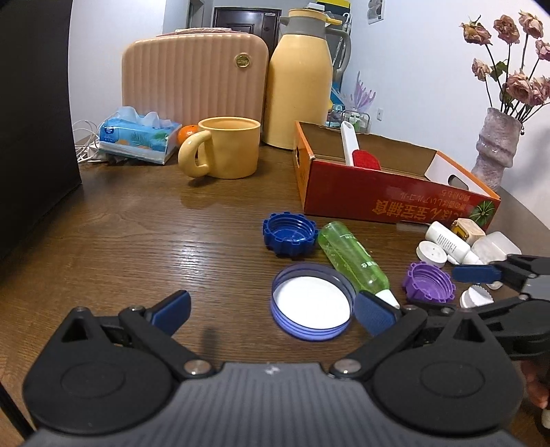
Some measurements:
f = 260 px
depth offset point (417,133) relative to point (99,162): 86.8cm
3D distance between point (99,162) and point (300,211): 38.3cm
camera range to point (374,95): 180.2cm
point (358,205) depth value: 29.7cm
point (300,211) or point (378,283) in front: point (378,283)
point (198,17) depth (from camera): 280.3cm
